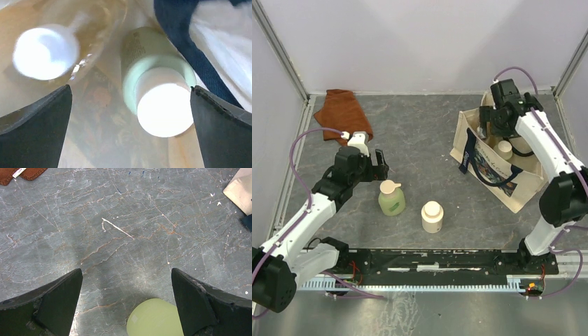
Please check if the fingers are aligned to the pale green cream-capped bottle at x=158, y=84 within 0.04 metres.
Yes
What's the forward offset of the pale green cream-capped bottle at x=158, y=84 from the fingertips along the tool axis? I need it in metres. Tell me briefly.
0.013 metres.
